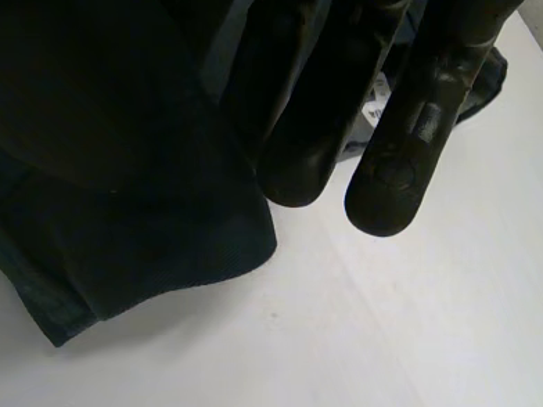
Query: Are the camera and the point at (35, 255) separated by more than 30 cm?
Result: No.
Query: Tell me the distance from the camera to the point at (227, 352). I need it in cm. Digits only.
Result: 18.6
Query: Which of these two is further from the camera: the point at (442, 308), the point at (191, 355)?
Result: point at (442, 308)
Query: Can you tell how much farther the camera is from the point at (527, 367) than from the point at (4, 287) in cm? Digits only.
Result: 18.6
